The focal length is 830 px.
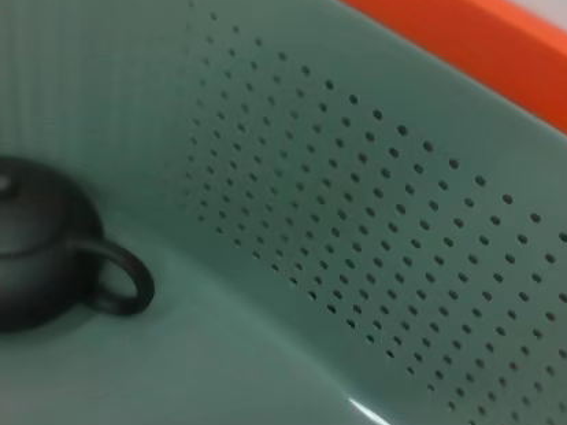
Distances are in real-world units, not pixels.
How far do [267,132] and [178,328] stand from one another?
108mm

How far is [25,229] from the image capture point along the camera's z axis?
335 mm

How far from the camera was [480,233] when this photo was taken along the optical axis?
284 millimetres

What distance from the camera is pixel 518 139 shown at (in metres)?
0.256

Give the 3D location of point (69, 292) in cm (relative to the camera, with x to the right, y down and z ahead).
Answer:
(-9.0, 3.3, 34.9)

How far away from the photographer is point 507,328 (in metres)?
0.299

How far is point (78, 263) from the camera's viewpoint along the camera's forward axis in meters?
0.350

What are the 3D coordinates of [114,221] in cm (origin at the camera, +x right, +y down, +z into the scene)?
(-8.3, 0.4, 40.6)

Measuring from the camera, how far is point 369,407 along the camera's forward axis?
36.7cm

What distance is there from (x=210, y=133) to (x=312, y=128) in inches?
2.11

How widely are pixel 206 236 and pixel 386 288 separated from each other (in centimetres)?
9.5

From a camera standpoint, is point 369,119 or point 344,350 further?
point 344,350

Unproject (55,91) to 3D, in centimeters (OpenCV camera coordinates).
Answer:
(-10.1, -5.4, 36.8)

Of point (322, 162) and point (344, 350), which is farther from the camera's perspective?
point (344, 350)

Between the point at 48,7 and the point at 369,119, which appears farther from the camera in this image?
the point at 48,7

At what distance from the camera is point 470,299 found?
30.3 centimetres

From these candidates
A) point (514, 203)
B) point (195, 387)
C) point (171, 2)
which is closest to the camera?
point (514, 203)

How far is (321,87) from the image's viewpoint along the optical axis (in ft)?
0.961

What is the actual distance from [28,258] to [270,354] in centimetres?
11.4

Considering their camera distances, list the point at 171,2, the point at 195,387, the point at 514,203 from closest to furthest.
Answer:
the point at 514,203 < the point at 171,2 < the point at 195,387

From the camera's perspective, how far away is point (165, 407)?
34.9cm

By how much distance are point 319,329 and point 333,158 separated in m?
0.093

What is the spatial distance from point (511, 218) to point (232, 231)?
0.446 ft
